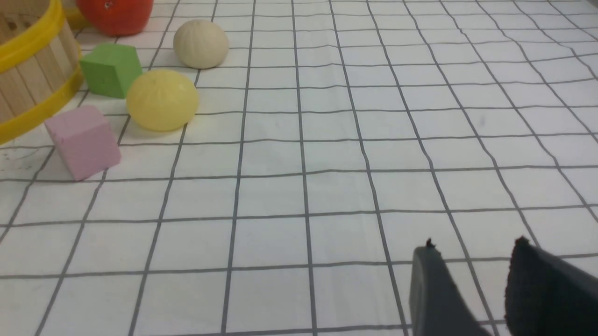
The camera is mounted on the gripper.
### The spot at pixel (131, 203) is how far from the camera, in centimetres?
28.7 cm from the camera.

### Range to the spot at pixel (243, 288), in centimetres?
Its depth is about 24.1 cm.

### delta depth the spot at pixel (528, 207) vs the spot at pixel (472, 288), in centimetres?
The gap is 4.5 cm.

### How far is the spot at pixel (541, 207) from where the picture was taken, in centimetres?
About 28.9 cm.

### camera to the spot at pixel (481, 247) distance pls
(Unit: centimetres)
I'd say 26.4 cm.

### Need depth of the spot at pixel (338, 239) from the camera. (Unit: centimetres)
It's about 26.7 cm away.

